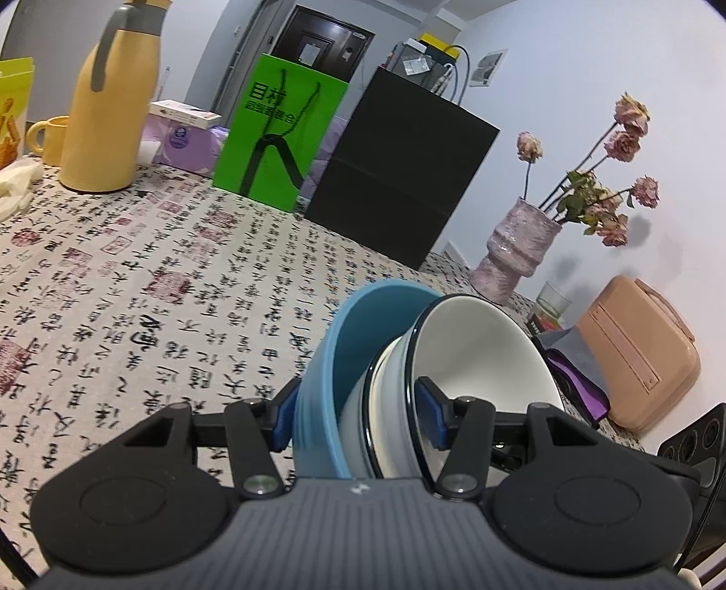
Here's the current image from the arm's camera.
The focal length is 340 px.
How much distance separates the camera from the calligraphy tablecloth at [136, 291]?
Roughly 296mm.
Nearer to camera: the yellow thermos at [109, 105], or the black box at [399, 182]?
Pretty sure it's the yellow thermos.
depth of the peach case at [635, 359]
I'd estimate 526mm.
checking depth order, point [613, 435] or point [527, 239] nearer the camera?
The closer one is point [613, 435].
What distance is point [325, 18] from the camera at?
About 3458mm.
